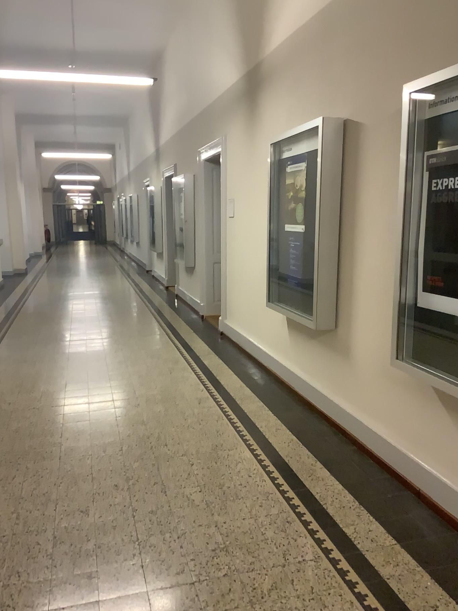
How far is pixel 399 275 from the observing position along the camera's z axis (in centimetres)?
309

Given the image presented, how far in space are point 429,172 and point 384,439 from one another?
5.32 feet

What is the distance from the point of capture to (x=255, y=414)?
413 cm

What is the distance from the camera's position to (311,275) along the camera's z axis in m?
4.08

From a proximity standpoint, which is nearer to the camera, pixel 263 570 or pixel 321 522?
pixel 263 570

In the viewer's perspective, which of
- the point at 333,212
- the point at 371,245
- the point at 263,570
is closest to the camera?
the point at 263,570

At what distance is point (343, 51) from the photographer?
362 centimetres

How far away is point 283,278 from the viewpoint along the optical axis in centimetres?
458

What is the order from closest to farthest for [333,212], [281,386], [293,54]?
[333,212] → [293,54] → [281,386]

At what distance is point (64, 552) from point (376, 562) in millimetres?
1429

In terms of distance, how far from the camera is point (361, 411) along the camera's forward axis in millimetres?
3618

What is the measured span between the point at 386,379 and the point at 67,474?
2.04 metres

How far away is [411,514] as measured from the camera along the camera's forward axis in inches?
110

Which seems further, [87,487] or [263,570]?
[87,487]

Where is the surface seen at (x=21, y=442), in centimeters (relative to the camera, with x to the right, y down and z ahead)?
(-142, 94, 367)

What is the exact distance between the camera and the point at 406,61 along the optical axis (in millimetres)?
2931

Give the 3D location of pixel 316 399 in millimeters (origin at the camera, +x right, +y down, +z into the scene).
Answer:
(703, 754, 4312)

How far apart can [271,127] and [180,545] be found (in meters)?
3.62

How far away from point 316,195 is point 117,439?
226cm

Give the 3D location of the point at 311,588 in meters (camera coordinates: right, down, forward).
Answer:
(0.35, 1.19, 2.28)

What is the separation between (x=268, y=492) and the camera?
3035 millimetres

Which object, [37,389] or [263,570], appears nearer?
[263,570]

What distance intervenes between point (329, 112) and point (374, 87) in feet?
1.85
